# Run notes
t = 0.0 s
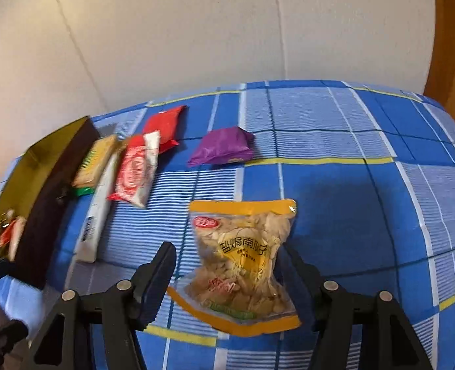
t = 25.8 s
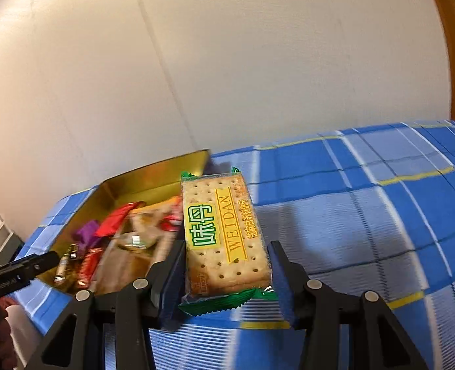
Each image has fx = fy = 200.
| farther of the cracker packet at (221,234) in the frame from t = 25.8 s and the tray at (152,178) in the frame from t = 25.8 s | the tray |
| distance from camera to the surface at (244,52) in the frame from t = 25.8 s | 345 millimeters |
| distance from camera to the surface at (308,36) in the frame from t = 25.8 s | 300 millimeters |
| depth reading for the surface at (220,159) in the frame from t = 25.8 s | 406 millimeters |
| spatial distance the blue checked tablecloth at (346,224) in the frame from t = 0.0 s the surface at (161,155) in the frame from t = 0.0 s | 208 millimeters |
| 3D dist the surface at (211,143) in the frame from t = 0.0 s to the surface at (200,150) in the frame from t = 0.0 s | 11 millimeters |
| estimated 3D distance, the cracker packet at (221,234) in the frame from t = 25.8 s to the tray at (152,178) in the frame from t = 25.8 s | 311 millimeters |
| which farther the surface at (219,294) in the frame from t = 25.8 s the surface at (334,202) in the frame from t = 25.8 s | the surface at (334,202) in the frame from t = 25.8 s |
